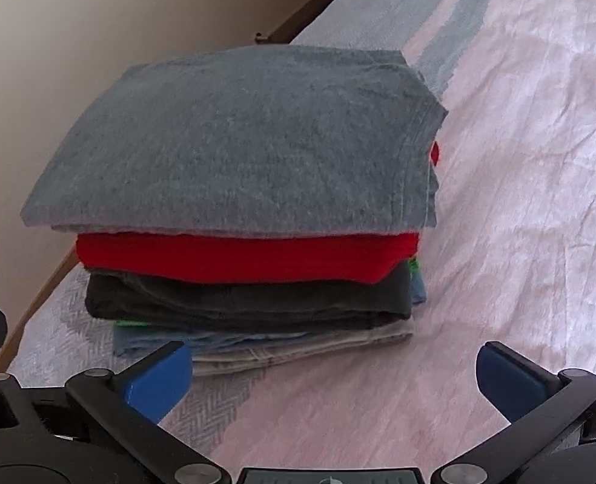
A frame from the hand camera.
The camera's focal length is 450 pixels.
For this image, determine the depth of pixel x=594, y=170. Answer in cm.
Around 46.7 centimetres

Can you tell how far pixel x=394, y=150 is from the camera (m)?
Around 0.294 metres

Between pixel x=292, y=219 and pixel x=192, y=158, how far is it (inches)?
Around 3.3 inches

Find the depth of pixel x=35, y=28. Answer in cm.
Around 89.0 centimetres

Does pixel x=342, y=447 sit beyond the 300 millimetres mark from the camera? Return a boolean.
True

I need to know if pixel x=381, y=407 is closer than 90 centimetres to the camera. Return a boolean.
True

